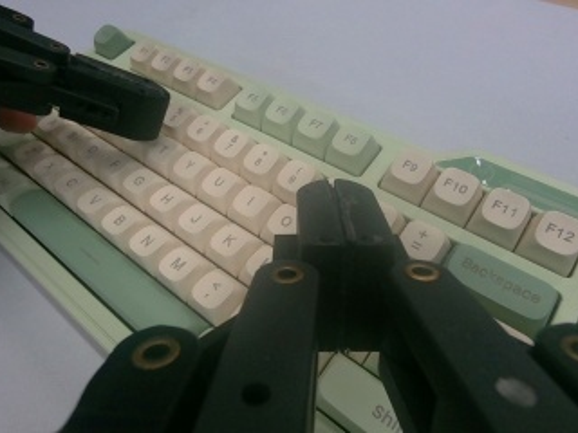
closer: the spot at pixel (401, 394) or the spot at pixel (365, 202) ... spot at pixel (401, 394)
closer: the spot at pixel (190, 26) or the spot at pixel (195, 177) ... spot at pixel (195, 177)
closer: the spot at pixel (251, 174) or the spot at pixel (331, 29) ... spot at pixel (251, 174)
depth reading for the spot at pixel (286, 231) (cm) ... 15.3
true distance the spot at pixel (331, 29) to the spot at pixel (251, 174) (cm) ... 17.8
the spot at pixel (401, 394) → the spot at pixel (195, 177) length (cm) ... 13.3
